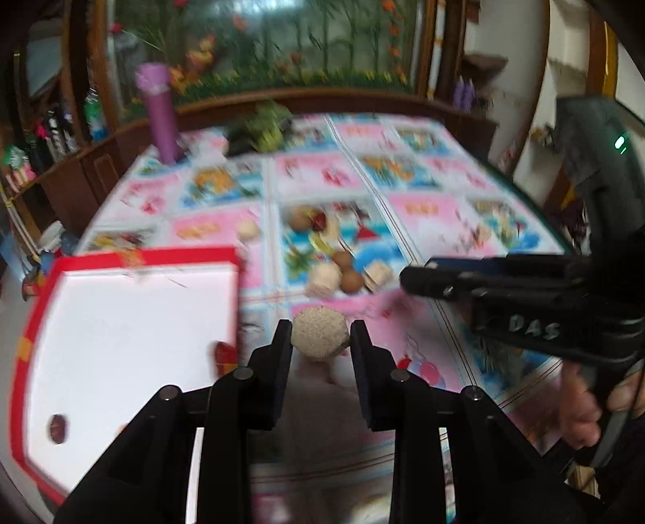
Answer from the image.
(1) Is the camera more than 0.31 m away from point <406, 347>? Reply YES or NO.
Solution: NO
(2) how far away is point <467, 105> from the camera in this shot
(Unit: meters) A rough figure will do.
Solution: 1.10
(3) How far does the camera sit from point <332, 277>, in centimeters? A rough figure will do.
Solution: 20
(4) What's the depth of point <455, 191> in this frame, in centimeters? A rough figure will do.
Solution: 36
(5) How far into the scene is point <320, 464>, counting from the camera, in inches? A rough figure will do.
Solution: 5
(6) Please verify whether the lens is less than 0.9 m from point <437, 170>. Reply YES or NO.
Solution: YES
